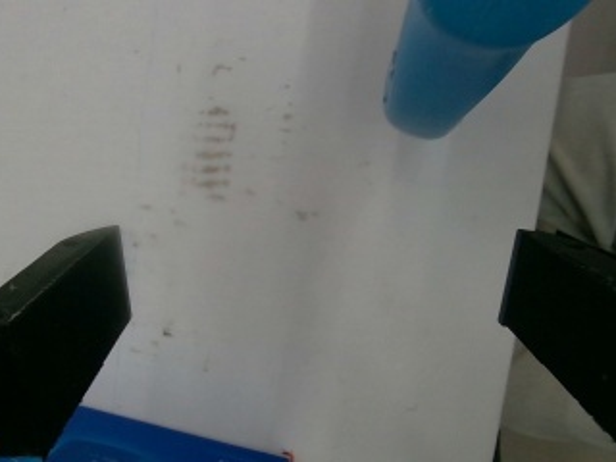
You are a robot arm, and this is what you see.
dist the spot at pixel (x=102, y=430) to the spot at pixel (x=520, y=389)?
A: 786 mm
B: 387 mm
C: 1593 mm
D: 3229 mm

B

What's the length of the vector from the spot at pixel (x=66, y=366) to the spot at pixel (x=580, y=91)?
A: 825 mm
B: 496 mm
C: 2284 mm
D: 1373 mm

B

Which lies at the greater depth: the spot at pixel (x=580, y=91) or the spot at pixel (x=66, y=366)?
A: the spot at pixel (x=66, y=366)
B: the spot at pixel (x=580, y=91)

B

